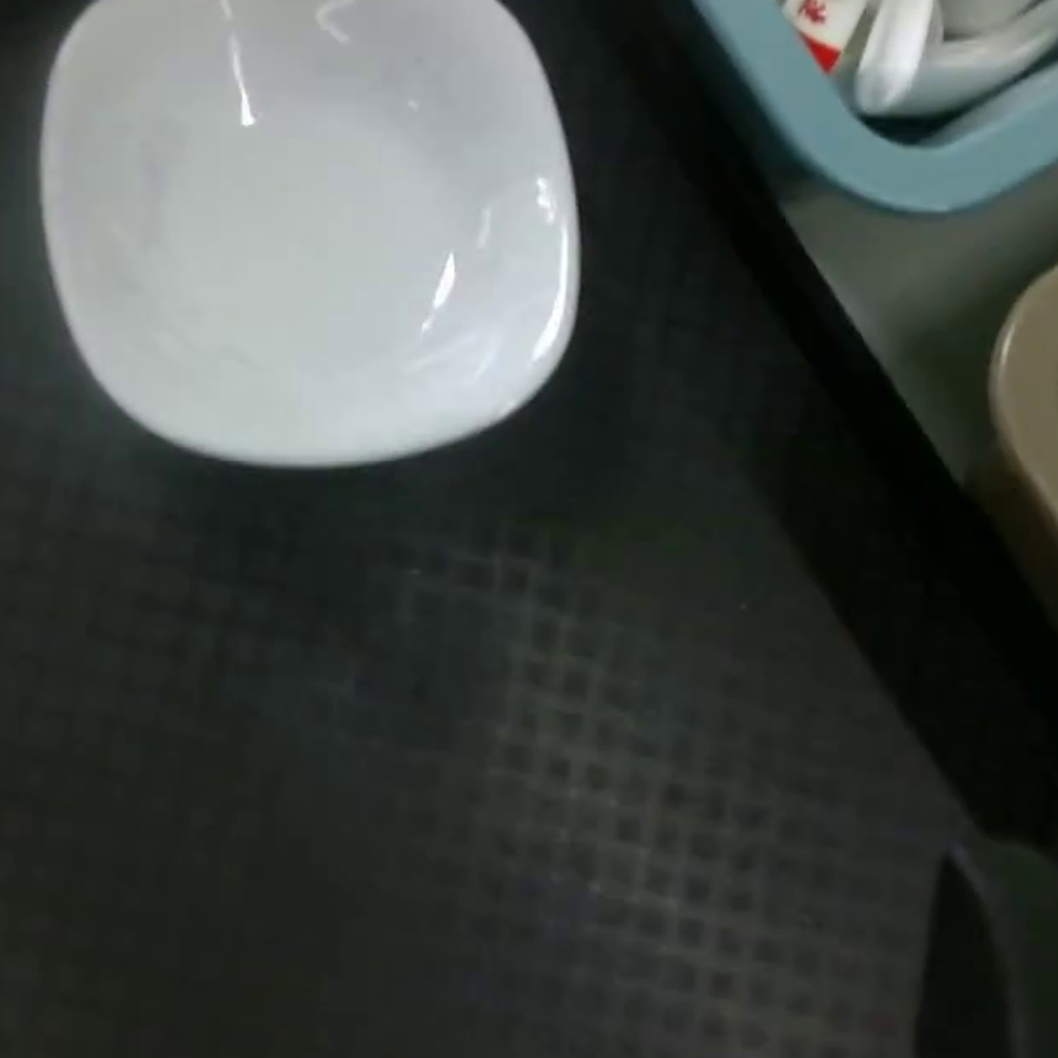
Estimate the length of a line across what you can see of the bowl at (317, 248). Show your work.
True size ~ 12.7 cm
Edge pixels: (47, 237), (571, 181)
Size in pixels = sqrt((571 - 47)**2 + (237 - 181)**2) = 527 px
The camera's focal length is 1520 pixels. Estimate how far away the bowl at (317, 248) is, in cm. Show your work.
Distance = focal length * true size / size in pixels = 1520 * 12.7 / 527 = 36.6 cm
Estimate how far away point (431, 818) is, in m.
0.378
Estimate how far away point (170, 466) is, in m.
0.383
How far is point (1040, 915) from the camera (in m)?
0.098
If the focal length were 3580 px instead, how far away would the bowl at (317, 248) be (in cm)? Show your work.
Distance = focal length * true size / size in pixels = 3580 * 12.7 / 527 = 86.3 cm
